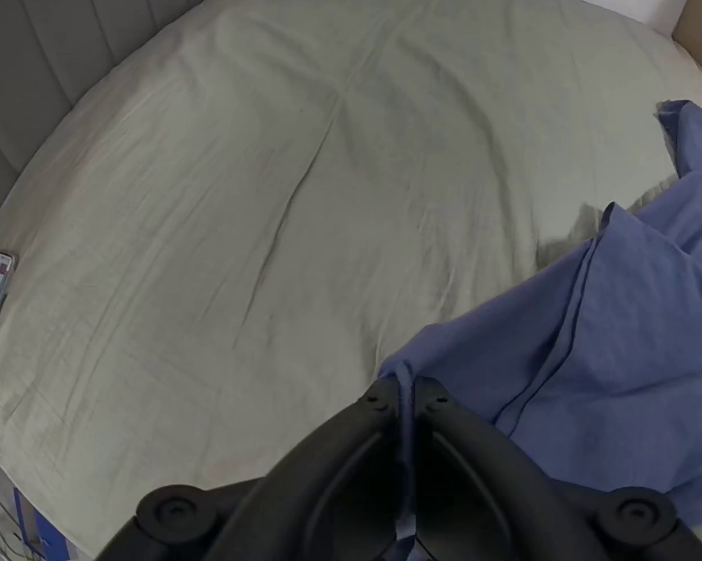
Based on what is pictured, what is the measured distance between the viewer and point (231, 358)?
0.200 meters

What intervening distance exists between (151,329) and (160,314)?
0.042ft

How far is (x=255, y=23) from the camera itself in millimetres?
433

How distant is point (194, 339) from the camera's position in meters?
0.208

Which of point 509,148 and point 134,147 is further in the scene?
point 134,147

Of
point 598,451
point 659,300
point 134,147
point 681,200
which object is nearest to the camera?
point 598,451

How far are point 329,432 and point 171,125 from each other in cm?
37.9

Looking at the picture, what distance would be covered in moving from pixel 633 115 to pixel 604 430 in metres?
0.396

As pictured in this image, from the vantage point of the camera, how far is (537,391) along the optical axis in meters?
0.153

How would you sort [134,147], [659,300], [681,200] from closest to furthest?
[659,300]
[681,200]
[134,147]

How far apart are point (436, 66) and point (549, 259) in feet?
0.891

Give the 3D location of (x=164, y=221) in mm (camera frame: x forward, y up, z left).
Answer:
(255, 45, 164)

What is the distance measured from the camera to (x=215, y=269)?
0.229m

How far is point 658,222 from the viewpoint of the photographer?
0.610ft

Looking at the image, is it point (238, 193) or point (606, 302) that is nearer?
point (606, 302)

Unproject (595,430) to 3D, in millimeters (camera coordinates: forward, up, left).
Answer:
(132, -87, -126)

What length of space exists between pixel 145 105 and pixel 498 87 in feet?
1.502

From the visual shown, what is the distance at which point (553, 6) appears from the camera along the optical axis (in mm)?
454

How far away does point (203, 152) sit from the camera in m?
0.288

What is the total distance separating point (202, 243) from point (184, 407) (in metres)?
0.121

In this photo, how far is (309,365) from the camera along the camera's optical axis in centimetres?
19.4

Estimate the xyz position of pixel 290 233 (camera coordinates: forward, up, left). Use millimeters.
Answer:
(235, 33, 45)

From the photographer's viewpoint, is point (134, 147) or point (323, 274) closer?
point (323, 274)
